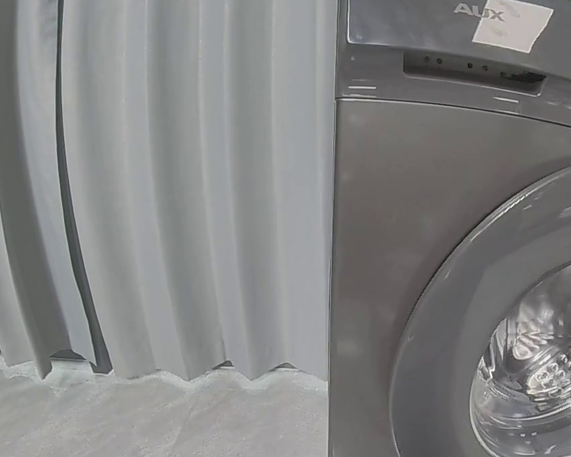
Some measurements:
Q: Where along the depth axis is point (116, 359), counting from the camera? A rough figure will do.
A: 1.01 m
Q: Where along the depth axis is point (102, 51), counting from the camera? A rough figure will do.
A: 0.83 m
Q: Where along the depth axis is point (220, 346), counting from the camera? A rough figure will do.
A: 1.03 m
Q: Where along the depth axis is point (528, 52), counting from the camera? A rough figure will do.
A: 0.24 m
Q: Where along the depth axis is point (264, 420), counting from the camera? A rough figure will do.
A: 0.86 m
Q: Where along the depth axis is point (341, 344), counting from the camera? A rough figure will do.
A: 0.33 m
